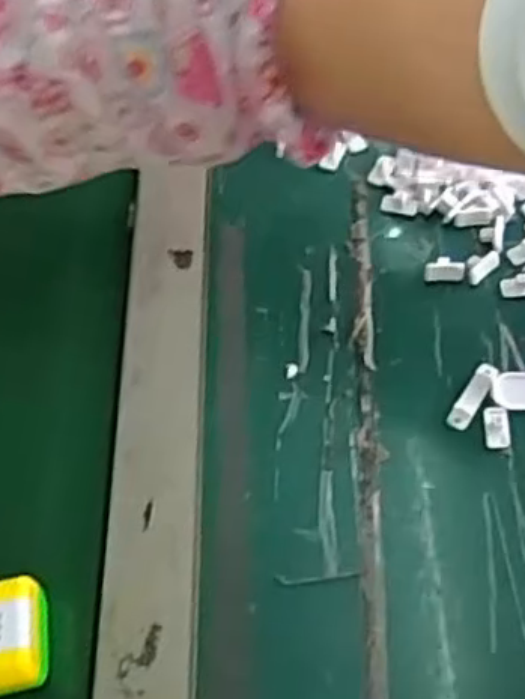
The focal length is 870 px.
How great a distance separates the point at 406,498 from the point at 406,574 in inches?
1.37

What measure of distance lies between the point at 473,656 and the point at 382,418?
0.376 feet

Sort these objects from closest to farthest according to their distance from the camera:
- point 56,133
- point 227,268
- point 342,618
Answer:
point 342,618, point 56,133, point 227,268

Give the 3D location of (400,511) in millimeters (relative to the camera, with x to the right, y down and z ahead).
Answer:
(64, 74, 397)

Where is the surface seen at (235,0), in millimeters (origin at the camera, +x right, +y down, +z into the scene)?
(-11, -143, 355)

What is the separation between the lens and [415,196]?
480 mm

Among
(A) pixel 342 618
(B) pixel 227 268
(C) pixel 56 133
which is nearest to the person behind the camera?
(A) pixel 342 618

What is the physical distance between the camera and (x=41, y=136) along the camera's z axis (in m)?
0.419

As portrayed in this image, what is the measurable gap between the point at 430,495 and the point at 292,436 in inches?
2.82

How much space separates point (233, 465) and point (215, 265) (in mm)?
119

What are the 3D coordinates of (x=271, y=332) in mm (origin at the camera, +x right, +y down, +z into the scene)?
(6, -9, 453)

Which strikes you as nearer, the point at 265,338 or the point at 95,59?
the point at 95,59

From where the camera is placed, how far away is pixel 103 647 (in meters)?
0.386

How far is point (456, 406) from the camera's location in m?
0.415

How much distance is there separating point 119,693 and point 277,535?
0.088 m

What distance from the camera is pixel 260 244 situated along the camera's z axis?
1.590 feet

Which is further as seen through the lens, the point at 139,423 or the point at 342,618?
the point at 139,423

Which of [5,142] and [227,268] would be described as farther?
[227,268]

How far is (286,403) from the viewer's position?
0.431 meters

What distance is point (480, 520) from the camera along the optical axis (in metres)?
0.391

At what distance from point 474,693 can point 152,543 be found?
6.02 inches

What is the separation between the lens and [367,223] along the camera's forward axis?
0.480 meters

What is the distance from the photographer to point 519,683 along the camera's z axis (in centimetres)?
35.3
